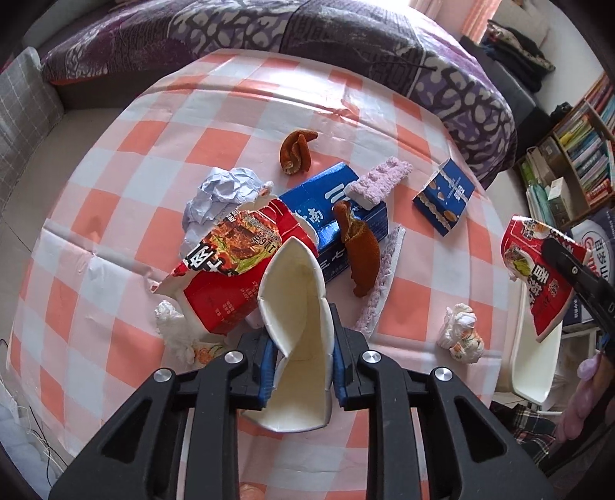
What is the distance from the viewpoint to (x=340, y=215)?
163 mm

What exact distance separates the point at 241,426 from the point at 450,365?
0.207 meters

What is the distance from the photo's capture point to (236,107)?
0.240m

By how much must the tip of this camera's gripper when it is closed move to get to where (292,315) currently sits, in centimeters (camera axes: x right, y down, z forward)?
(-0.4, -0.9, -3.4)

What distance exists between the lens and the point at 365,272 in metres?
0.179

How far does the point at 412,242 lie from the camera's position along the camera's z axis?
22.6 cm

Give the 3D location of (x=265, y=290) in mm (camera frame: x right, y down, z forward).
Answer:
(-16, 15, 99)

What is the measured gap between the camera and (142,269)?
0.568 feet

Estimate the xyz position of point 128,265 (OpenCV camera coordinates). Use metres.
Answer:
(-0.157, 0.009, 0.171)

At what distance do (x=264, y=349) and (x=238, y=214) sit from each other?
78 mm

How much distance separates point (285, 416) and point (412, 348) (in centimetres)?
16.0

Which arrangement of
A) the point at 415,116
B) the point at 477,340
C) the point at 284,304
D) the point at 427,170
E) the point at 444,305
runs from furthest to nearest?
the point at 415,116 → the point at 427,170 → the point at 444,305 → the point at 477,340 → the point at 284,304

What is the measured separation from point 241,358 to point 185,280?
0.218ft

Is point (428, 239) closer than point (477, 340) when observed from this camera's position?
No

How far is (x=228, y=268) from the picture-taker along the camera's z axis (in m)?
0.118

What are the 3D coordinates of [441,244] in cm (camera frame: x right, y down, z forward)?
(15.4, -1.1, 23.2)

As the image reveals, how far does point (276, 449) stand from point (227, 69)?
0.474m

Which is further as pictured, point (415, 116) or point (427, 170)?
point (415, 116)

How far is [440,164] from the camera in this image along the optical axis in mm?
275

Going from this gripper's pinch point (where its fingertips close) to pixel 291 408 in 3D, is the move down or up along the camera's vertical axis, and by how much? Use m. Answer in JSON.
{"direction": "down", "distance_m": 0.025}

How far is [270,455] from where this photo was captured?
14.2cm

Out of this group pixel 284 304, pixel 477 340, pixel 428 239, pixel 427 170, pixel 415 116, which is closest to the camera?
pixel 284 304

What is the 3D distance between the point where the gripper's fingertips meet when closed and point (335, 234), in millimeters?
70

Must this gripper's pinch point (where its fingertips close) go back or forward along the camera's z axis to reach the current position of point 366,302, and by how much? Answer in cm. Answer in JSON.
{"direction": "forward", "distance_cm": 4.9}

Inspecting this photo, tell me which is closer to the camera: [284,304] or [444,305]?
[284,304]

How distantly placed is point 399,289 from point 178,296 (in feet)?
0.602

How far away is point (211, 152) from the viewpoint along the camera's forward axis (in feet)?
0.721
